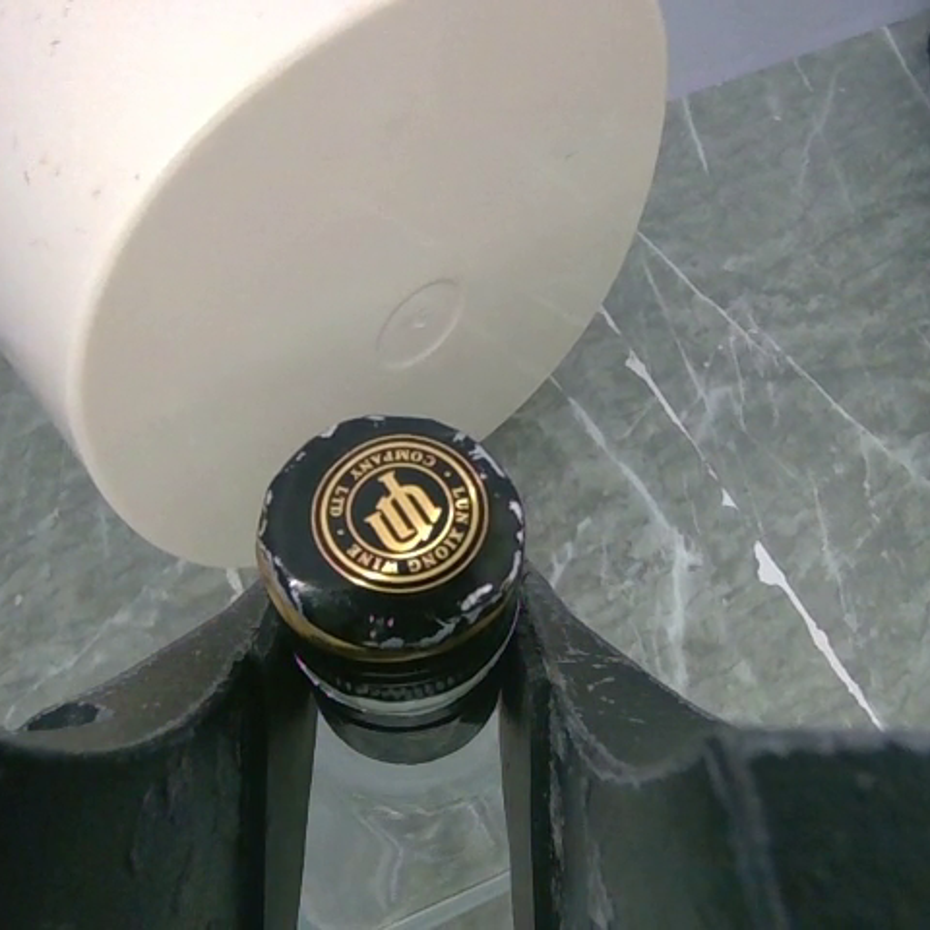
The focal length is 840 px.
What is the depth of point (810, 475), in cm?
39.3
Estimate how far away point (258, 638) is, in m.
0.10
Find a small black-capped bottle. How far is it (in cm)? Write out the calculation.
Pixel: (394, 502)
Endpoints: (268, 589), (516, 589)
Apparent span = 516 - 268 = 248 px
Real span ≈ 2.6 cm
Depth = focal length * real span / apparent span = 840 * 2.6 / 248 = 8.8 cm
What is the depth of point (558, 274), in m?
0.32
